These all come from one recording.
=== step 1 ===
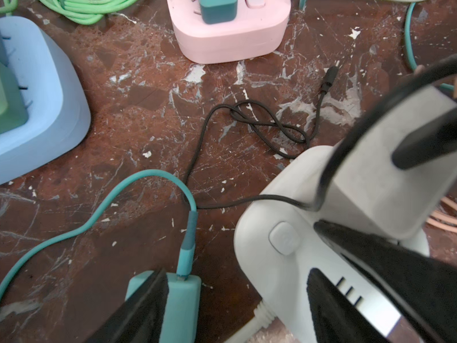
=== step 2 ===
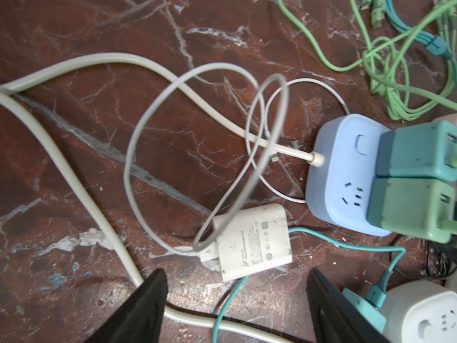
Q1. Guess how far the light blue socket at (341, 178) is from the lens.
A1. 6.7 in

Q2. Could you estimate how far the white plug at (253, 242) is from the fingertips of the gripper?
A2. 2.3 in

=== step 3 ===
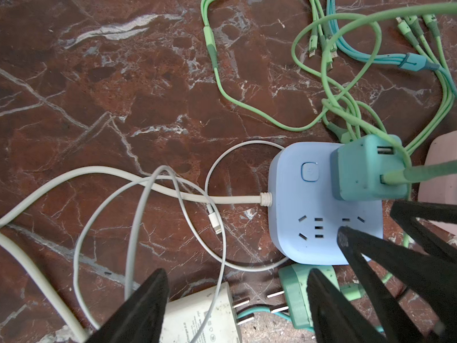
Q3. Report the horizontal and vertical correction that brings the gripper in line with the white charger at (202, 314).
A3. 1.1 in left and 3.1 in down

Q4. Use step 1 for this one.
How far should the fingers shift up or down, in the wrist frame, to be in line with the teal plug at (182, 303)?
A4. 0.9 in down

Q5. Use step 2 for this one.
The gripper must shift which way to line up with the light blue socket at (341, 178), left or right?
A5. Right

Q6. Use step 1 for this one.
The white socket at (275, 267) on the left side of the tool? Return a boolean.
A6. False

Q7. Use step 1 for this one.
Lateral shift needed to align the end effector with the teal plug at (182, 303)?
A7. 1.2 in left

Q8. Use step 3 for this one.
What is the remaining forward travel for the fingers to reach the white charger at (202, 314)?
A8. 1.1 in

